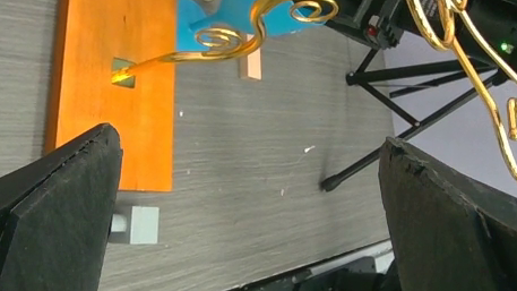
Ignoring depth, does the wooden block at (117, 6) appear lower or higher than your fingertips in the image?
higher
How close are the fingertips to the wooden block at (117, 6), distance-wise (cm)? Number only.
35.1
